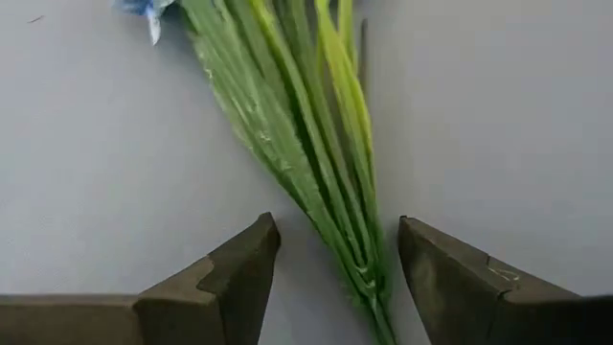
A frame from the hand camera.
how much sideways and how much vertical for the gripper to target the blue flower sprig near [306, 144]
Answer in a sentence.

Shift it 1.1 cm to the left and 2.9 cm up.

Camera-to-blue flower sprig near [306, 144] range? Answer in a sentence.

I'd estimate 10.5 cm.

